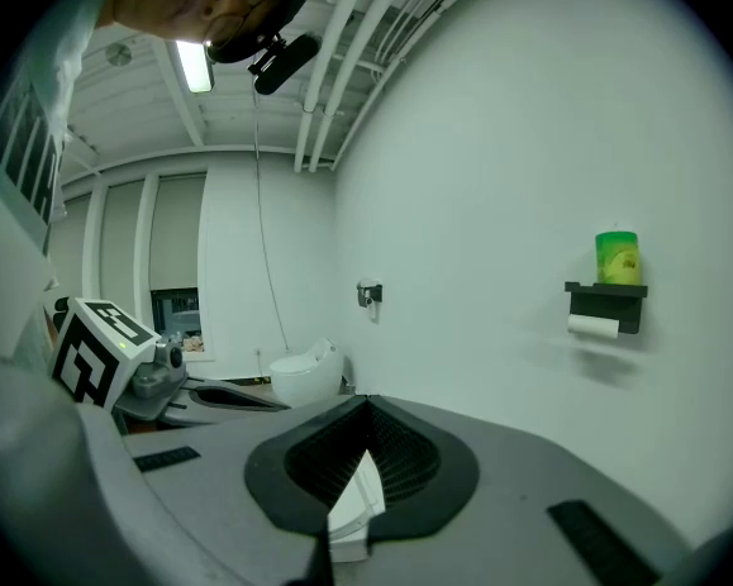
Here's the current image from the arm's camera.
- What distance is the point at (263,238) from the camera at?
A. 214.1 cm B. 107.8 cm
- A
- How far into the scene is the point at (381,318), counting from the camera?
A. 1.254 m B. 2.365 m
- A
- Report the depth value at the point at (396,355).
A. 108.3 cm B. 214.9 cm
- A
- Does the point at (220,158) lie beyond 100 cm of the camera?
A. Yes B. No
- A
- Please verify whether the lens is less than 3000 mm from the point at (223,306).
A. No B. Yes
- B
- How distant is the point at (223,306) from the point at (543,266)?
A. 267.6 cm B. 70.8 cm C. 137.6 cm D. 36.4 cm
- A
